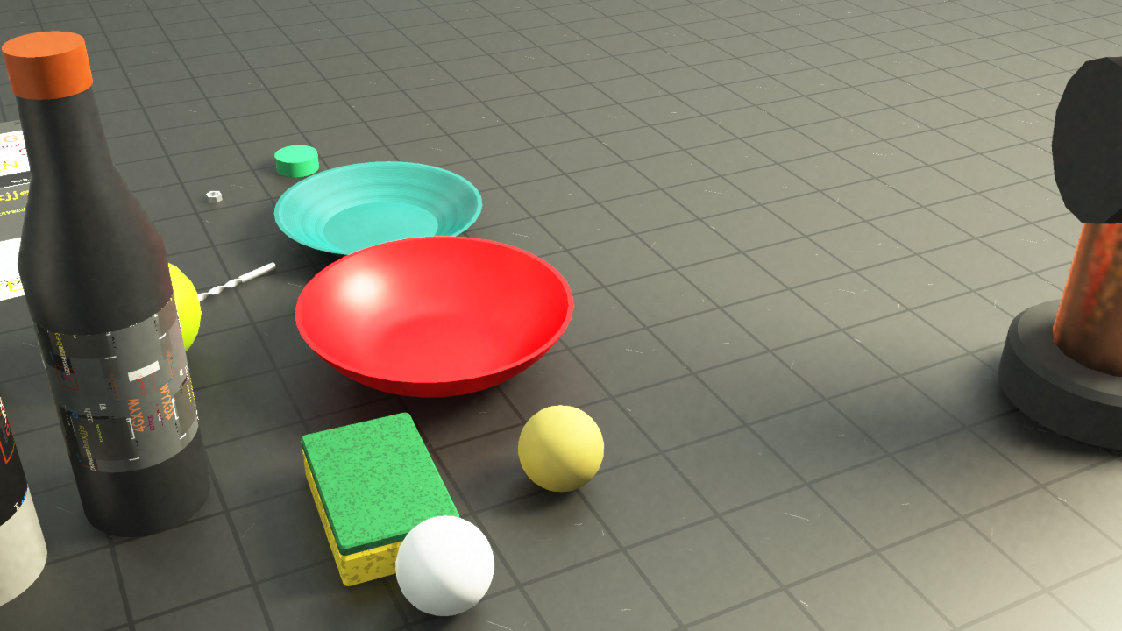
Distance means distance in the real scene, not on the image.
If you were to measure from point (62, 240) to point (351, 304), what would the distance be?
239mm

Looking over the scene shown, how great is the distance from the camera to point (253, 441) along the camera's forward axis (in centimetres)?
60.8

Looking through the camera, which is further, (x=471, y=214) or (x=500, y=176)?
(x=500, y=176)

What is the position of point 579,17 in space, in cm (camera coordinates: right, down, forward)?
(2.0, -31.5, 121.4)

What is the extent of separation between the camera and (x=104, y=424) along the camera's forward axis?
1.673 feet

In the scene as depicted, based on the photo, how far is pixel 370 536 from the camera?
0.512 meters

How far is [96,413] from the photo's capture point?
506 millimetres

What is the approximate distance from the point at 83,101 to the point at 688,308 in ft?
1.286

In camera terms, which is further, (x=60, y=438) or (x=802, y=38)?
(x=802, y=38)

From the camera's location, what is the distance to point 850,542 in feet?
1.809

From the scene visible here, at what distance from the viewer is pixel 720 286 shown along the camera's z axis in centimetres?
75.1

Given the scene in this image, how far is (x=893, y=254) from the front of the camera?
2.594 ft

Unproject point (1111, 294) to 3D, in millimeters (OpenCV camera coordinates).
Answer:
(283, -11, 592)

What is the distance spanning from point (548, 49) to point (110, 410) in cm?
71.5

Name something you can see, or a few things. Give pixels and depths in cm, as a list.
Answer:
- ball (560, 448): 55.2 cm
- bottle (102, 304): 47.9 cm

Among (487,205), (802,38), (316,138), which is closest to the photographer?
(487,205)

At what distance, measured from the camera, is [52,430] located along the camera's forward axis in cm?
61.3

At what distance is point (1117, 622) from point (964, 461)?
116mm
